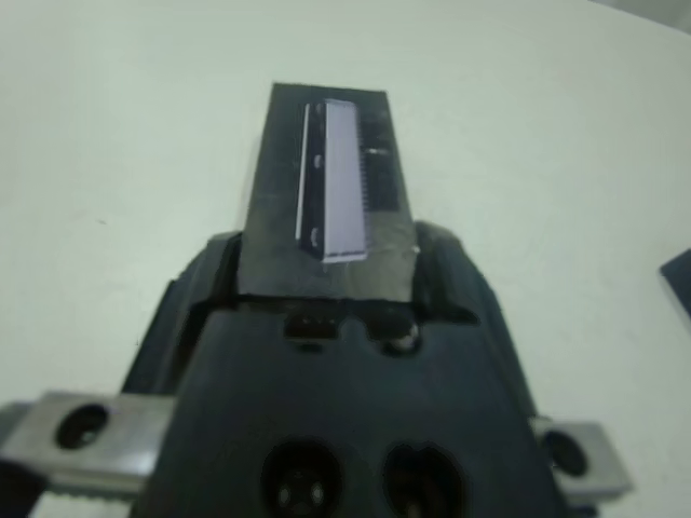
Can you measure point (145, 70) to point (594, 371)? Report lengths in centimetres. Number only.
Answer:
24.5
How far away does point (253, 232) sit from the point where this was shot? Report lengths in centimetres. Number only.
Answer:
9.4
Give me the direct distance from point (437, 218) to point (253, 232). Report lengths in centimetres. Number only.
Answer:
8.2
